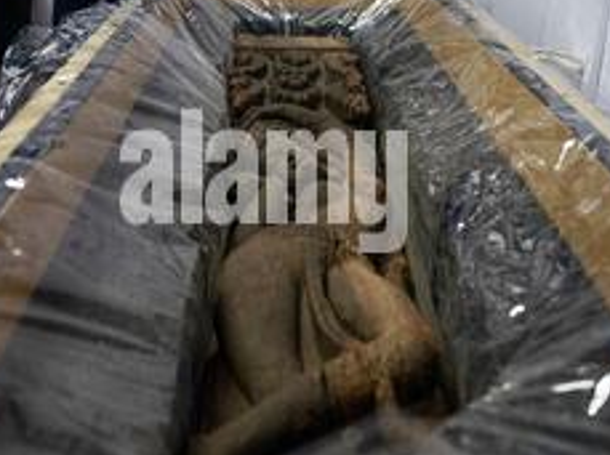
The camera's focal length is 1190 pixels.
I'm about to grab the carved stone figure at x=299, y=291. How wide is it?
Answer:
0.33 m
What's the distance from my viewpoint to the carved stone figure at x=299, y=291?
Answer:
2.04 m
